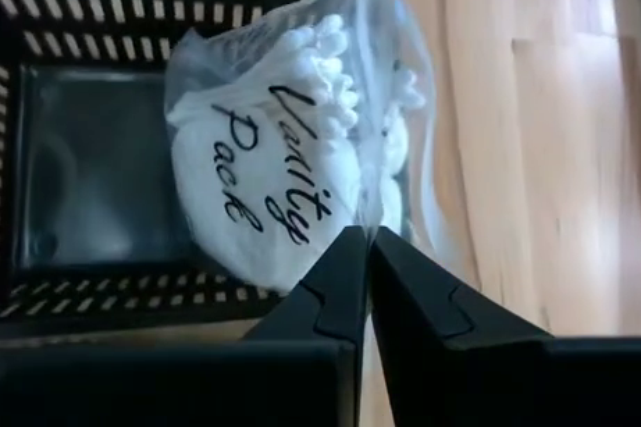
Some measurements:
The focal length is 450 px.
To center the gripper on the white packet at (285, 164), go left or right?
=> left
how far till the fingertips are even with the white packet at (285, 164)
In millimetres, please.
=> 17 millimetres
